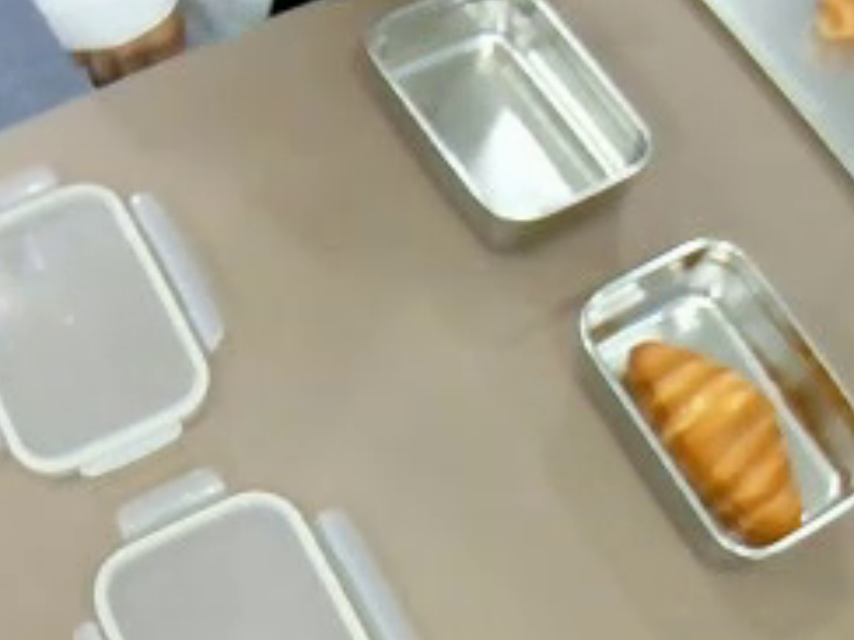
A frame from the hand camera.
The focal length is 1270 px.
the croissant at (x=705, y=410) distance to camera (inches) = 28
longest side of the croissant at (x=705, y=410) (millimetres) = 133
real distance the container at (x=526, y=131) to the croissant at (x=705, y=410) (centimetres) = 25
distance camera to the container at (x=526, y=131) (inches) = 33
